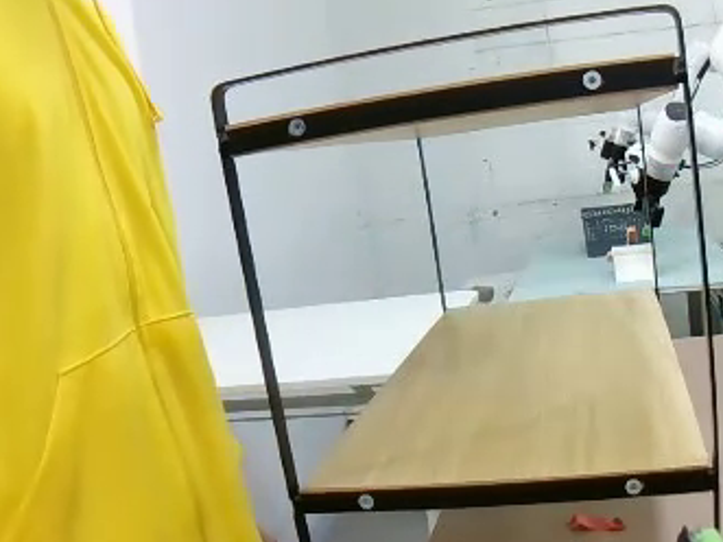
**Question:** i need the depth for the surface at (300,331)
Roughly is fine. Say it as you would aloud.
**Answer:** One hundred fifty-nine centimetres

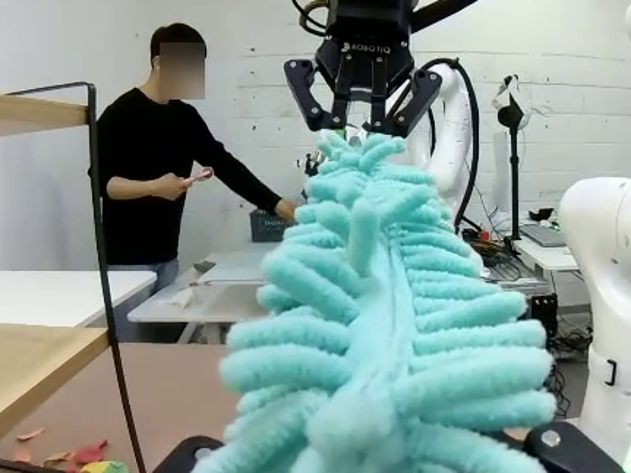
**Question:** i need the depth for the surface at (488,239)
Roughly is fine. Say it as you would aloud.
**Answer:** Two hundred nine centimetres

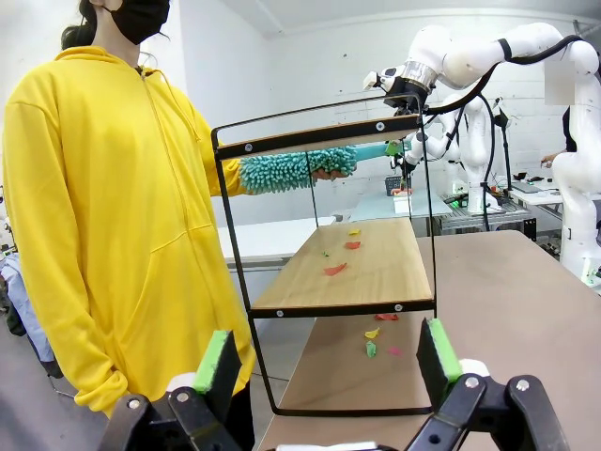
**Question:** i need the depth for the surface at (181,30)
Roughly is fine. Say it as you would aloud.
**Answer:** One hundred seventy centimetres

